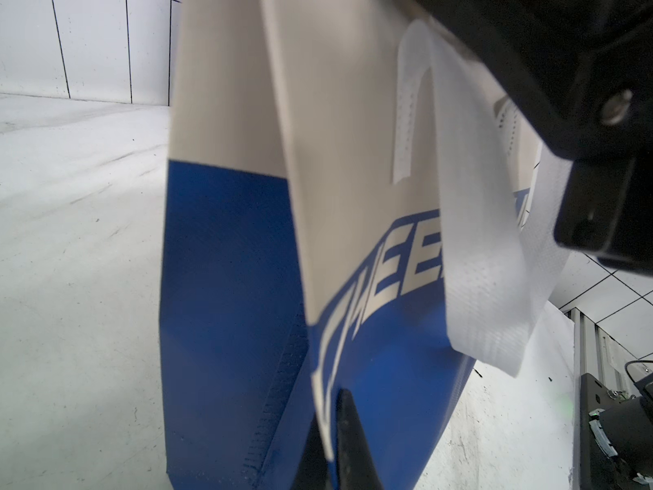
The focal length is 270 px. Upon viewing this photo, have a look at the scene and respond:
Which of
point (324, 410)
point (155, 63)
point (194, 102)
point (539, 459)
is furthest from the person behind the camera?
point (155, 63)

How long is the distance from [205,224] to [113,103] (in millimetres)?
465

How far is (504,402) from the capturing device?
31.0cm

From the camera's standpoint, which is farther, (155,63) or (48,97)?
(155,63)

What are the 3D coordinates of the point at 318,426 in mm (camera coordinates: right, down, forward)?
(-2, 47, 76)

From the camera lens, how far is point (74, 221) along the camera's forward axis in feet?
0.821

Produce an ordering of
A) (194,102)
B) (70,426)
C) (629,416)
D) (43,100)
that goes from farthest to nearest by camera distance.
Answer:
(43,100) > (629,416) > (70,426) > (194,102)

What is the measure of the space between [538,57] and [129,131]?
0.446 metres

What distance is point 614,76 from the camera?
6.3 centimetres

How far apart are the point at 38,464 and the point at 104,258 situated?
139 mm

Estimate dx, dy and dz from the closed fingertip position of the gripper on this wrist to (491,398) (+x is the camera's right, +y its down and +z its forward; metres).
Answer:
(0.185, 0.111, 0.212)

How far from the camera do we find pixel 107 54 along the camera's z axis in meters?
0.399

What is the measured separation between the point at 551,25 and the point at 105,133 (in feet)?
1.445

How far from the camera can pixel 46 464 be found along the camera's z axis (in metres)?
0.148

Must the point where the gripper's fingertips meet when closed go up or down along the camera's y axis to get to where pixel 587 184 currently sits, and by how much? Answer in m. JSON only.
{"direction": "up", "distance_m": 0.068}

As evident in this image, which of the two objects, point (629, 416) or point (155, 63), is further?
point (155, 63)

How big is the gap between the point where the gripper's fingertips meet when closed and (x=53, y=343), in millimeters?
205

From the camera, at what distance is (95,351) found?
19.1 cm

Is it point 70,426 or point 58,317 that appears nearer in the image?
point 70,426

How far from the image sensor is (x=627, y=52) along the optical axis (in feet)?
0.196

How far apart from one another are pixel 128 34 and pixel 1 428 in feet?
1.535

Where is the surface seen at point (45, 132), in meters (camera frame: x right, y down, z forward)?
(-0.311, -0.117, 0.306)

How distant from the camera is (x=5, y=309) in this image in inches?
7.34

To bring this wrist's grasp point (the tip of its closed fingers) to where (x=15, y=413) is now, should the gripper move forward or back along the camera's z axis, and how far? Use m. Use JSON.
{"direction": "forward", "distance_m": 0.061}

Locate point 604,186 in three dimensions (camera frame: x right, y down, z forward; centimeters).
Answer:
(7.7, -1.5, 7.6)

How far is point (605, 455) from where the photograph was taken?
1.004 feet

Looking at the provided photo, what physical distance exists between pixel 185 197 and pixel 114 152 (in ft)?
1.185
